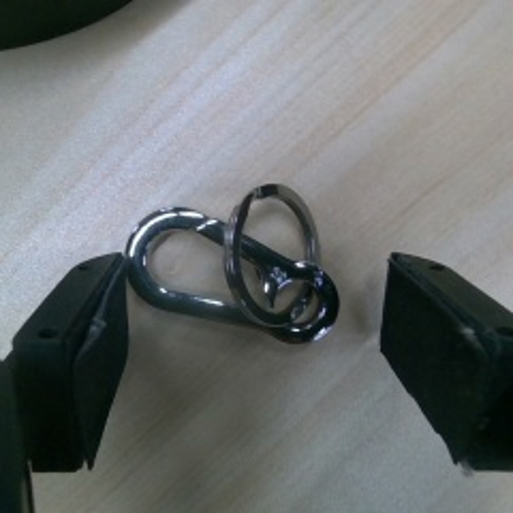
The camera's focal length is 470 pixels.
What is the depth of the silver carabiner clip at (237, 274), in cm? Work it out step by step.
Actual size ≈ 4.2 cm
Edge pixels: (144, 296), (319, 256)
Size in pixels = √((319 - 144)² + (296 - 256)²) = 180 px
Depth = focal length · actual size / size in pixels = 470 · 4.2 / 180 = 11.0 cm
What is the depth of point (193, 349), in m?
0.11
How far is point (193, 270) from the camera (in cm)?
10.9
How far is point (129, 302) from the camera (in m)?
0.11
